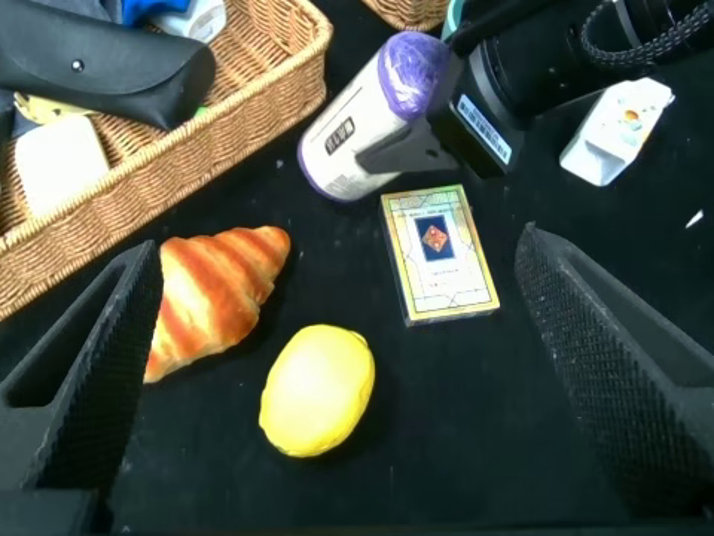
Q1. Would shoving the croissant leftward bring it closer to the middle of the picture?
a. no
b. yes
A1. a

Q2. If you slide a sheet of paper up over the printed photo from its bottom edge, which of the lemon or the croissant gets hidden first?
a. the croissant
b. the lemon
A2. b

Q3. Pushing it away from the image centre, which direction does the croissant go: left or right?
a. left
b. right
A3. a

